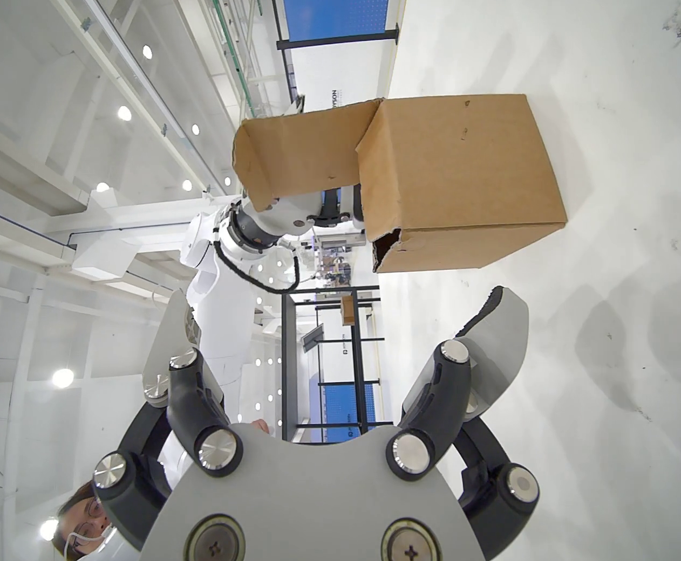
**Question:** Quick one: the spot at (80, 240) or the spot at (557, 106), which is farther out from the camera?
**Answer:** the spot at (80, 240)

**Question:** Relative to the camera, is the carton seen at (460, 174) farther off than the spot at (167, 11)? (yes/no)
**Answer:** no

**Question:** Compared to the spot at (192, 406), how much farther from the lens is the spot at (55, 436)?
**Answer:** 2.42 m

**Question:** Find the depth of the spot at (109, 255).
**Answer:** 2.68 m

**Question:** What's the range from the camera to the spot at (219, 264)?
**Answer:** 0.30 m

